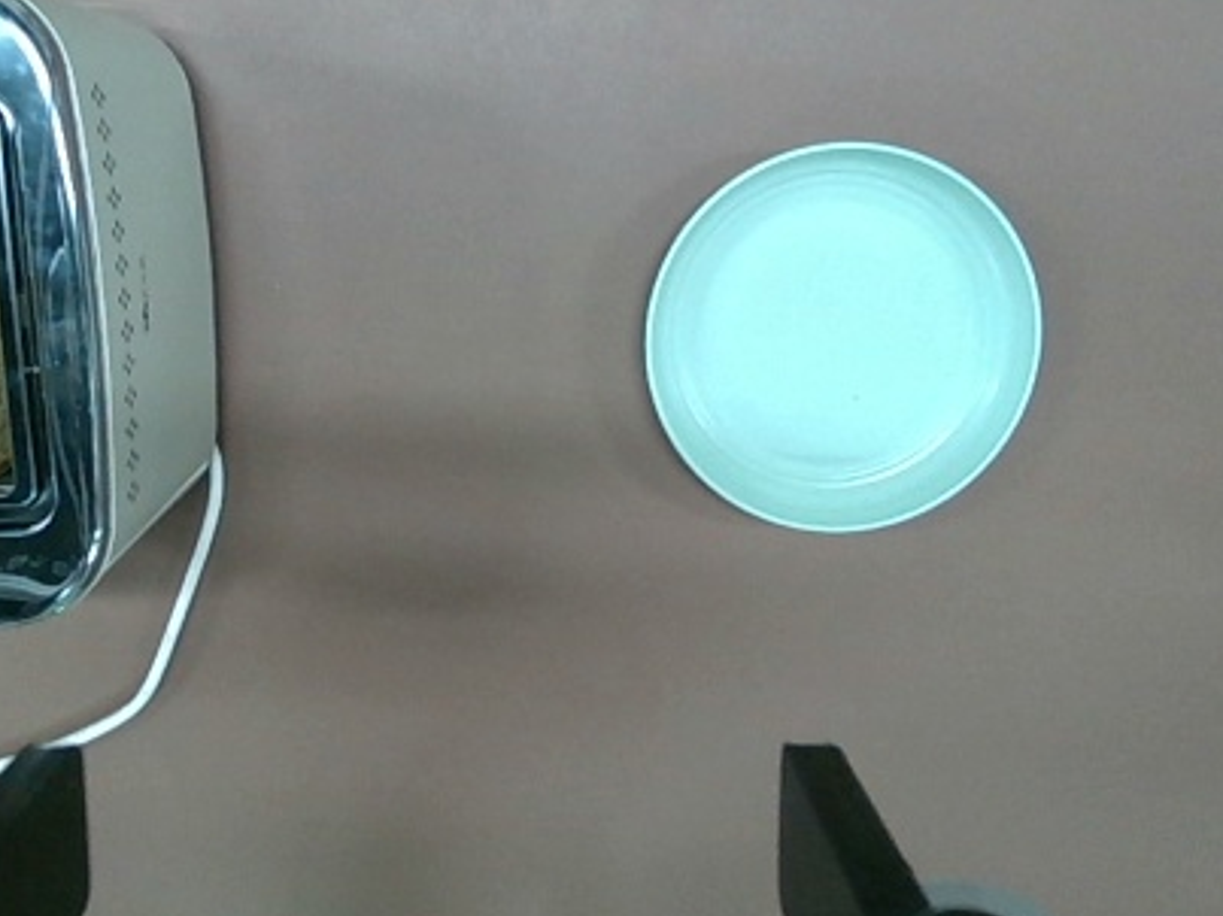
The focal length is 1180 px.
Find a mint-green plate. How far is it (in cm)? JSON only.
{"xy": [848, 298], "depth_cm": 60.3}
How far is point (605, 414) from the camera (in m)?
0.62
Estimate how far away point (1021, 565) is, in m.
0.63
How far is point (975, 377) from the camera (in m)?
0.61
